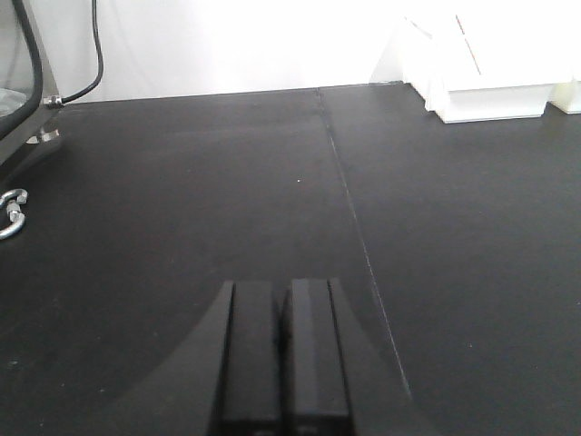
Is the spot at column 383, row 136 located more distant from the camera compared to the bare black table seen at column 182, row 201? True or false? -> true
